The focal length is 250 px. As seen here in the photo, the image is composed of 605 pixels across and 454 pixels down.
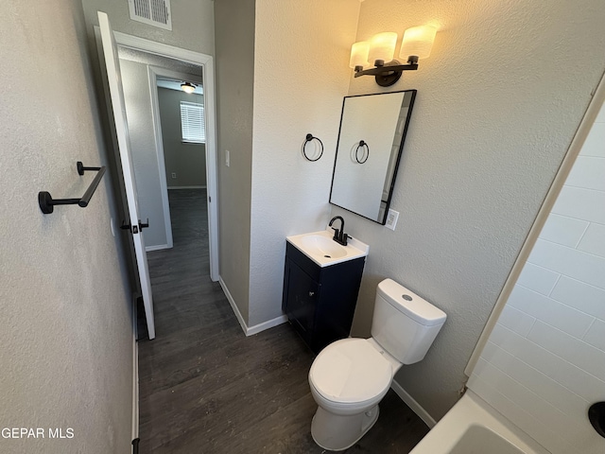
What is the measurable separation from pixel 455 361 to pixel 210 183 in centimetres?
220

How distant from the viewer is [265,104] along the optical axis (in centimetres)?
145

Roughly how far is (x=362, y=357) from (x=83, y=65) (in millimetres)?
2146

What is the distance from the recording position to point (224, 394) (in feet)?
5.00

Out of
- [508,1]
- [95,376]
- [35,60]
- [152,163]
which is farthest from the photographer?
[152,163]

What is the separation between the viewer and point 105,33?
1.18 metres

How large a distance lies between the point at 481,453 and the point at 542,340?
61 cm

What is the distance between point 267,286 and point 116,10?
2.08m

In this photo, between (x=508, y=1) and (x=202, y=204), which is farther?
(x=202, y=204)

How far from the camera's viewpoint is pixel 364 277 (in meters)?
1.78

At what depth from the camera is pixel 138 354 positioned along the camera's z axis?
5.65 feet

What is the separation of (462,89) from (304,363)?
6.23ft

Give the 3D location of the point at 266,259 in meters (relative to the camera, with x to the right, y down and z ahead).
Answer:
(-0.27, 0.24, 1.83)

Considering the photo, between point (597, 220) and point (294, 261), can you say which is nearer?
point (597, 220)

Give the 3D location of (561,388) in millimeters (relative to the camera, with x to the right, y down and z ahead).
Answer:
(1020, 636, 969)

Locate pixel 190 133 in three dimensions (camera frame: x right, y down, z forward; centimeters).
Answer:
(-260, -216, 571)

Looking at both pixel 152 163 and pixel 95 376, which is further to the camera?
pixel 152 163

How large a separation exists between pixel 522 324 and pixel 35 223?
162 centimetres

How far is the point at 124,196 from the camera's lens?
202 centimetres

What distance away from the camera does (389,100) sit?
1439 millimetres

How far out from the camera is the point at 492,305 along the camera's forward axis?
1139mm

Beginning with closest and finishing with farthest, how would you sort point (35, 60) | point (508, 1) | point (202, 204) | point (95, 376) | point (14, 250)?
point (14, 250) < point (35, 60) < point (95, 376) < point (508, 1) < point (202, 204)

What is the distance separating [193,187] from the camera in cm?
620
